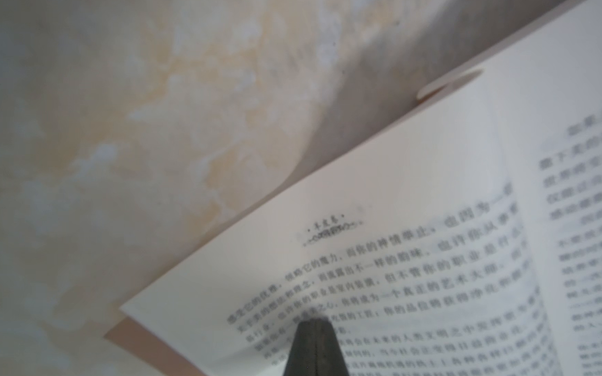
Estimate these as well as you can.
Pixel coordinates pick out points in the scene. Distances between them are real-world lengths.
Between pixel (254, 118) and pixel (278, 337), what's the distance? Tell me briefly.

Roughly 3.0 inches in a straight line.

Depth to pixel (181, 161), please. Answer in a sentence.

I'd estimate 2.8 inches.

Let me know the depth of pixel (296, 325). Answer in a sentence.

It's 3.5 inches away.

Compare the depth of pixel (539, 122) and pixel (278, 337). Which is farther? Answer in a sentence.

Pixel (278, 337) is more distant.

